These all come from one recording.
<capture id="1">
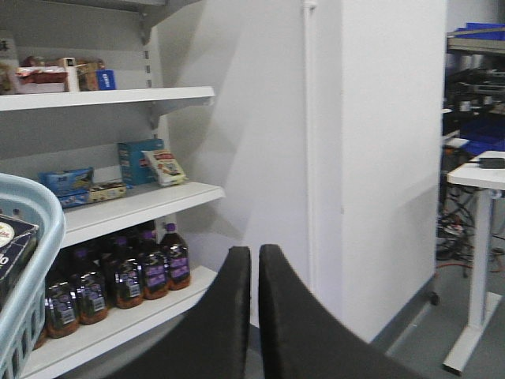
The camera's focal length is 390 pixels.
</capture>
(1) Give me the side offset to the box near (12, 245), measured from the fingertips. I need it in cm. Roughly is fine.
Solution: Left: 15 cm.
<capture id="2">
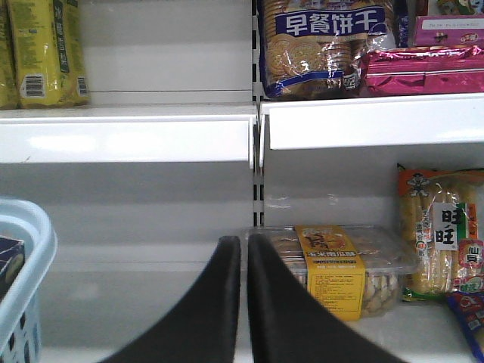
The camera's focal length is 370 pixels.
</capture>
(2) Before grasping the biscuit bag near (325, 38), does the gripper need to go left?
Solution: No.
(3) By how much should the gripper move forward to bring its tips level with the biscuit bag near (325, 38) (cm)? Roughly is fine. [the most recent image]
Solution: 40 cm.
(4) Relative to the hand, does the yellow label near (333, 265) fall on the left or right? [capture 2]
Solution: Right.
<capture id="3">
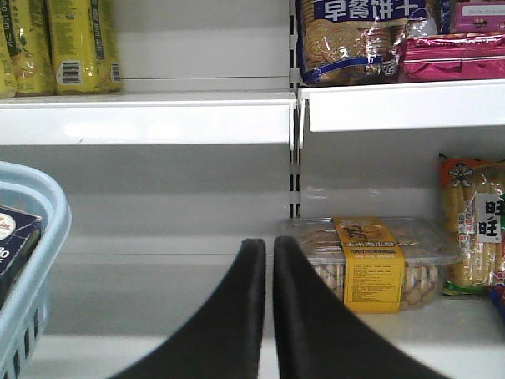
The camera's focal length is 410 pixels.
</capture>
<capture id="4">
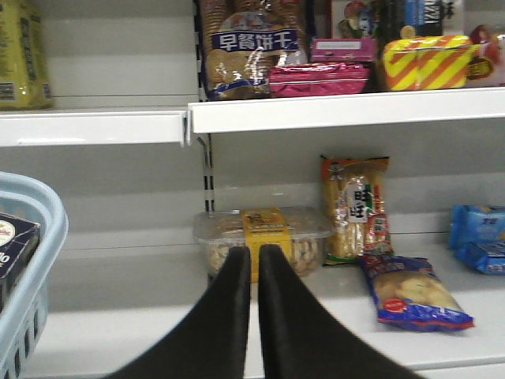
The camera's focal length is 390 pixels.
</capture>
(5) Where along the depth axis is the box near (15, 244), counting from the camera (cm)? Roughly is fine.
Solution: 28 cm.
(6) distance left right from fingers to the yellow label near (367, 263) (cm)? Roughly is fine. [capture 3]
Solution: Right: 13 cm.
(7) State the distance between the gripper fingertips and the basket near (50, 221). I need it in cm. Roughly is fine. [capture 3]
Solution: 24 cm.
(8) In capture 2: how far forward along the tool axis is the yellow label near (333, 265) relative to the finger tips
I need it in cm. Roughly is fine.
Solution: 29 cm.
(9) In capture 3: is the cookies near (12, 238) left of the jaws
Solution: Yes.
